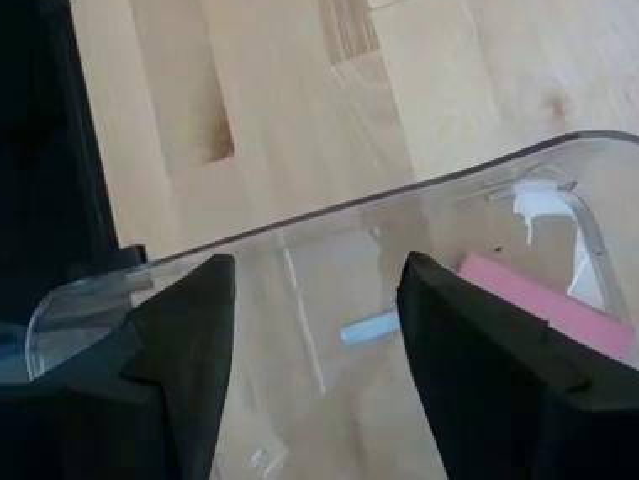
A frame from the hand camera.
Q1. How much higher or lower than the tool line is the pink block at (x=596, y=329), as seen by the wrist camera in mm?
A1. down: 98 millimetres

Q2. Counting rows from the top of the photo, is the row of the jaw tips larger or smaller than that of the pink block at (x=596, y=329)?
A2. smaller

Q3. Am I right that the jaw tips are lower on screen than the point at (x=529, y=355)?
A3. no

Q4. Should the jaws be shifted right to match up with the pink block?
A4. yes

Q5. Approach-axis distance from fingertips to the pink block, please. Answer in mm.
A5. about 117 millimetres

